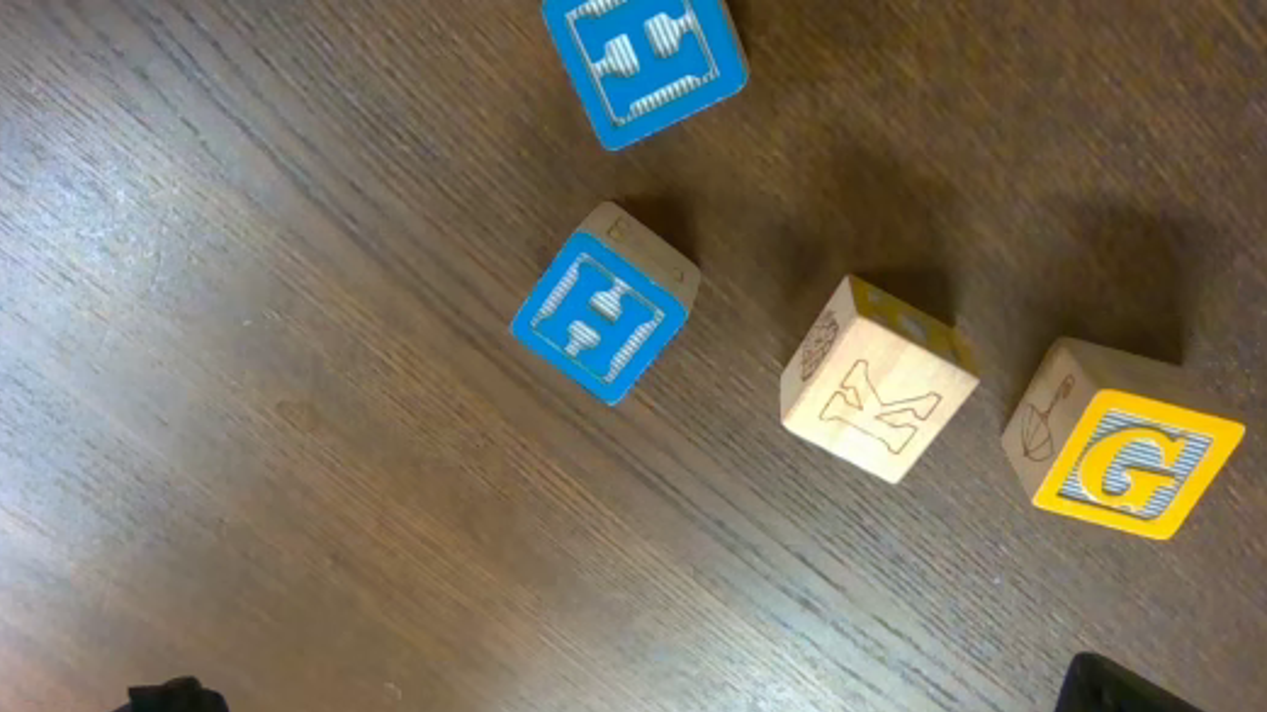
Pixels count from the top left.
- Am I right that the blue-faced wooden block at 606,307 is wider than 1 cm?
- yes
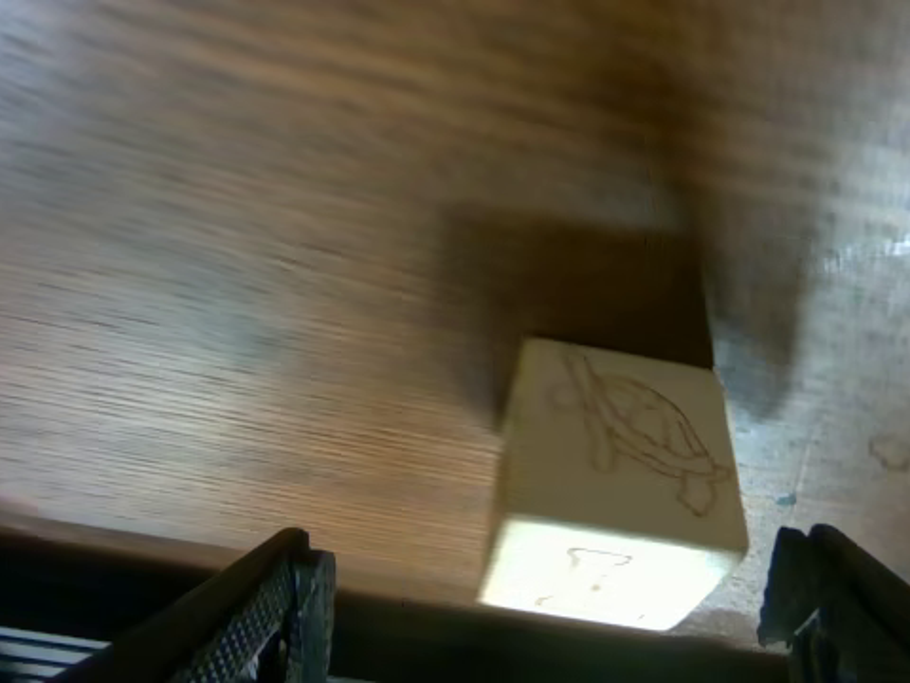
- Am I right that the block is wider than 2 cm?
- yes
